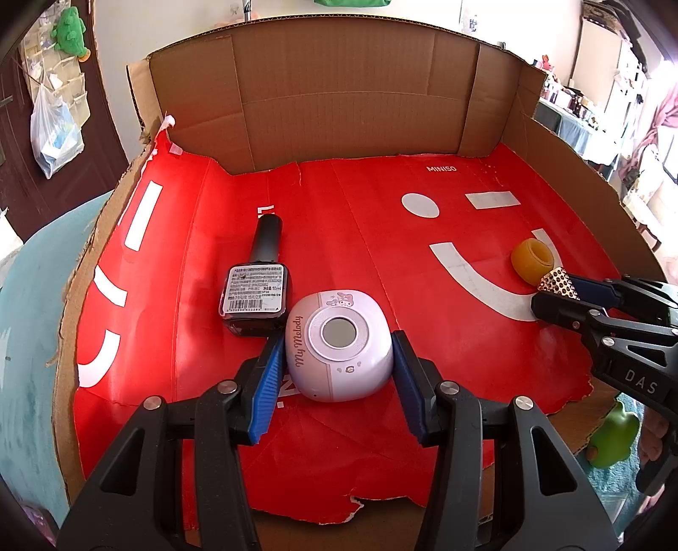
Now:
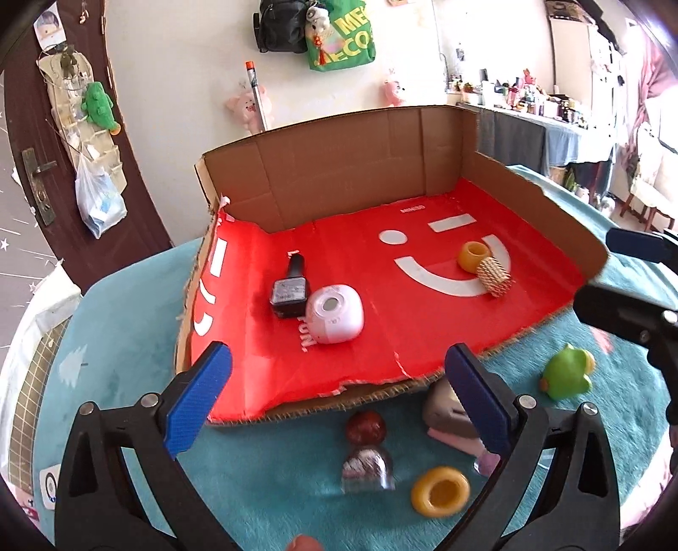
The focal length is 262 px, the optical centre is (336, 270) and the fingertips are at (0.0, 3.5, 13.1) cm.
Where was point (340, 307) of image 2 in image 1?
[360, 340]
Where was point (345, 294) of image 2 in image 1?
[367, 314]
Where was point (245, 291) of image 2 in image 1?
[179, 276]
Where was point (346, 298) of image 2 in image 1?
[369, 321]
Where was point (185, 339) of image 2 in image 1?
[66, 405]
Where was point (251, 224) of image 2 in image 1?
[205, 159]
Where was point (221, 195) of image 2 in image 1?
[165, 114]
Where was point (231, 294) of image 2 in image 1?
[155, 284]
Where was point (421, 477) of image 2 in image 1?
out of view
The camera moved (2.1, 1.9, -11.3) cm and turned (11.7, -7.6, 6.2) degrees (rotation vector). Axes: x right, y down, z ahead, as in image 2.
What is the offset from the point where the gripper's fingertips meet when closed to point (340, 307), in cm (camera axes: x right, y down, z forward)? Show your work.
Match in image 1: (360, 340)
Lens distortion: small
With the camera's turn undone = (360, 340) rotated by (-11.7, 7.6, -6.2) degrees = (411, 399)
Disparity in y = 399 - 307 = 92 px
Pixels from centre = 399 - 270 = 129 px
Depth = (focal length * move down - pixels from centre * move ahead) / disparity = (262 * 1.9 - 129 * (-11.3)) / 92 = (497.8 - (-1457.7)) / 92 = 1955.5 / 92 = 21.3 cm
Right of the camera = (x - centre x) * depth / focal length = (340 - 336) * 21.3 / 262 = 0.3 cm
Down from the camera = (y - centre y) * depth / focal length = (307 - 270) * 21.3 / 262 = 3.0 cm
Offset = (right, down, depth) - fingertips = (0.3, 3.0, 21.3) - (0.0, 3.5, 13.1) = (0.3, -0.5, 8.2) cm
Would closing now pinch that exact spot? no
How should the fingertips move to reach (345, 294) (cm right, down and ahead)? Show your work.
Match in image 1: (367, 314)
Lens distortion: small
With the camera's turn undone = (367, 314) rotated by (-11.7, 7.6, -6.2) degrees = (414, 368)
Disparity in y = 368 - 294 = 74 px
Pixels from centre = 368 - 270 = 98 px
Depth = (focal length * move down - pixels from centre * move ahead) / disparity = (262 * 1.9 - 98 * (-11.3)) / 74 = (497.8 - (-1107.4)) / 74 = 1605.2 / 74 = 21.7 cm
Right of the camera = (x - centre x) * depth / focal length = (345 - 336) * 21.7 / 262 = 0.7 cm
Down from the camera = (y - centre y) * depth / focal length = (294 - 270) * 21.7 / 262 = 2.0 cm
Offset = (right, down, depth) - fingertips = (0.7, 2.0, 21.7) - (0.0, 3.5, 13.1) = (0.7, -1.5, 8.6) cm
Would closing now pinch that exact spot? no
